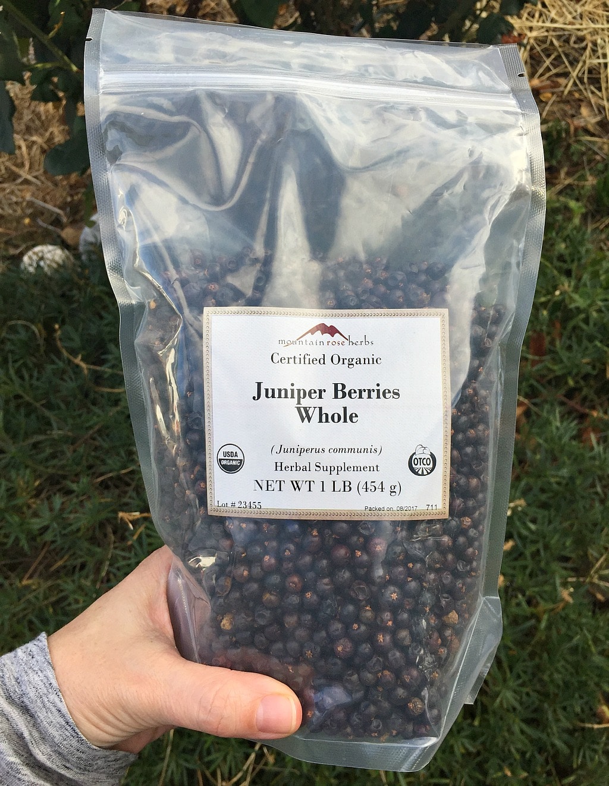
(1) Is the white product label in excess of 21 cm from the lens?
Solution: Yes
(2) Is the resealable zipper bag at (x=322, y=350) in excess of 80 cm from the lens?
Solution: No
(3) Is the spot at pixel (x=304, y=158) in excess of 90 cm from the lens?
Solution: No
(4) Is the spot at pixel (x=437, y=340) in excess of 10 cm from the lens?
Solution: Yes
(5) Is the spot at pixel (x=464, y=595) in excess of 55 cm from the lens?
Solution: No
